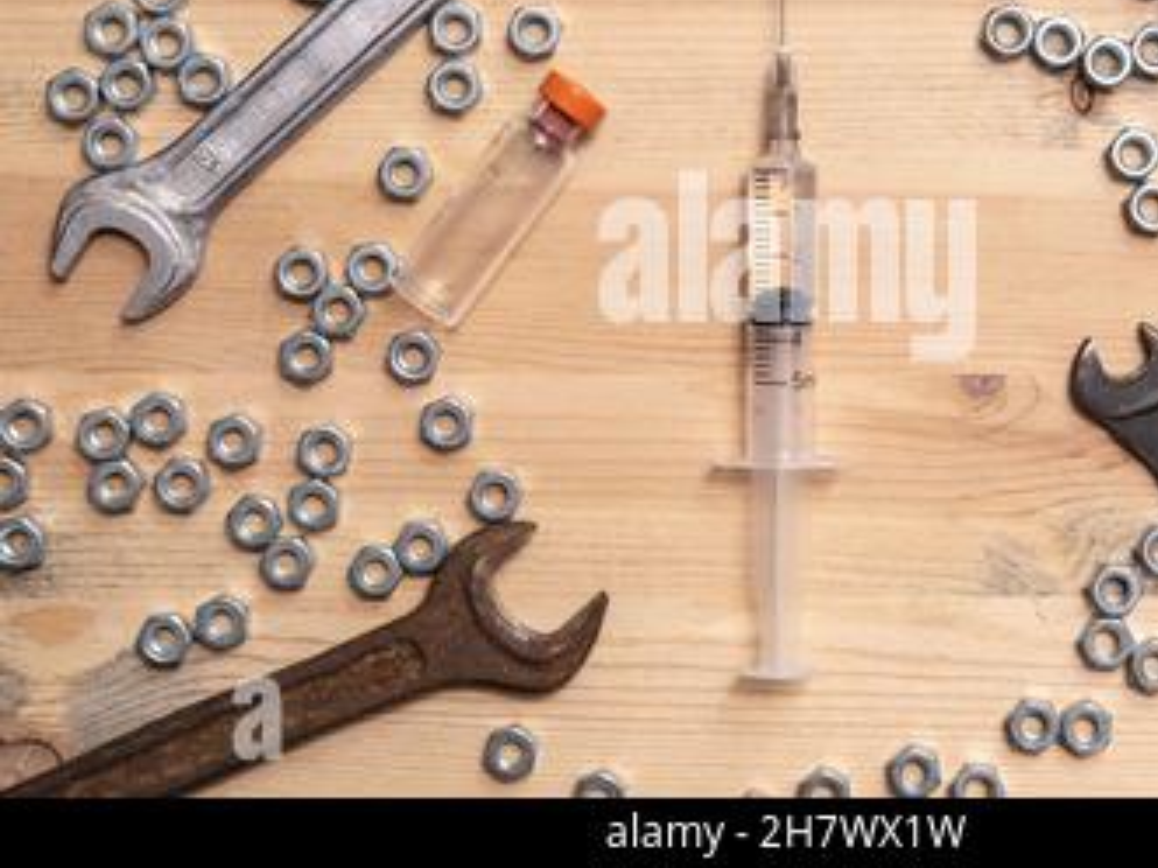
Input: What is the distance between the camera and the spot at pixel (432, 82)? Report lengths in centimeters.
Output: 60.5
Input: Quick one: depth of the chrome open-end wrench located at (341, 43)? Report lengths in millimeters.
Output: 601
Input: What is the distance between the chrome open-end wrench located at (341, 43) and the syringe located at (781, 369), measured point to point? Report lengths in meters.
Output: 0.108
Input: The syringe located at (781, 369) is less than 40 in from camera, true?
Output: Yes
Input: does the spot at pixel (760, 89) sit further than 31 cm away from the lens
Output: Yes
